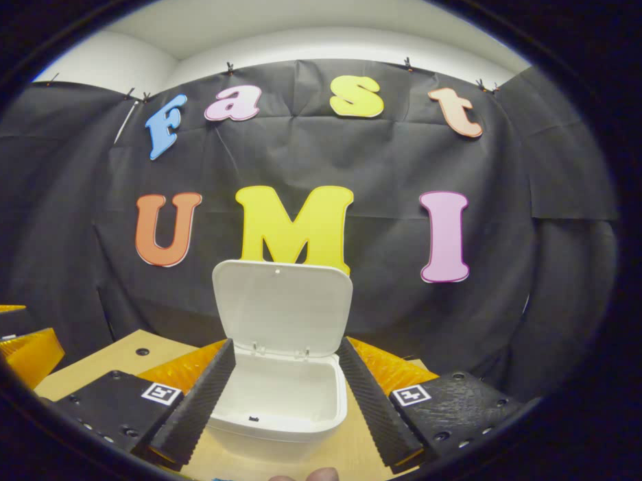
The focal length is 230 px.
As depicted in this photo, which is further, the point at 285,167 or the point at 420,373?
the point at 285,167

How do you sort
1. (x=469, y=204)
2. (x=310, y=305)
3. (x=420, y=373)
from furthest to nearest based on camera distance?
(x=469, y=204) > (x=310, y=305) > (x=420, y=373)

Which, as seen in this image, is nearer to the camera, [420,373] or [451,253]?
[420,373]

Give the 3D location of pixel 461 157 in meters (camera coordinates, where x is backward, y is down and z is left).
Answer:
(-0.576, -0.311, -0.462)

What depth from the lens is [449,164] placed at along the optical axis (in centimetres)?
58.7

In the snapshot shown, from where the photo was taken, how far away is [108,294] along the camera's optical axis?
23.93 inches

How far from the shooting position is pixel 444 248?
1.897 feet

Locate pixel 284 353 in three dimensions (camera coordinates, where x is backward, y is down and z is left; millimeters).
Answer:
(-303, 197, 50)

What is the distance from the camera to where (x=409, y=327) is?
0.605 metres

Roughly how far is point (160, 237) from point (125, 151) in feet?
1.446

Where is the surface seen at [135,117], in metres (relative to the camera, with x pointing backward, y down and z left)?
(-0.563, -0.645, 0.739)

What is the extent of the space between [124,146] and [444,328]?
53.58 inches

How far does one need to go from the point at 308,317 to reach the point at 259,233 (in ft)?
1.324

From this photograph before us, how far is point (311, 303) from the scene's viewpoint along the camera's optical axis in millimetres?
279

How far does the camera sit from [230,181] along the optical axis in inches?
25.70

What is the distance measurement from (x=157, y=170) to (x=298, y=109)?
1.864 feet

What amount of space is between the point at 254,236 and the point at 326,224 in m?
0.207

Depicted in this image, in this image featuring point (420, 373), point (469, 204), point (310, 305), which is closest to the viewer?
point (420, 373)

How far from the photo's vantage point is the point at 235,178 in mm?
652

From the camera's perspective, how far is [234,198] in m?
0.648

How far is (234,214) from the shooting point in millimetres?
644

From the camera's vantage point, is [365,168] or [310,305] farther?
[365,168]

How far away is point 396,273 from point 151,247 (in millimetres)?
814
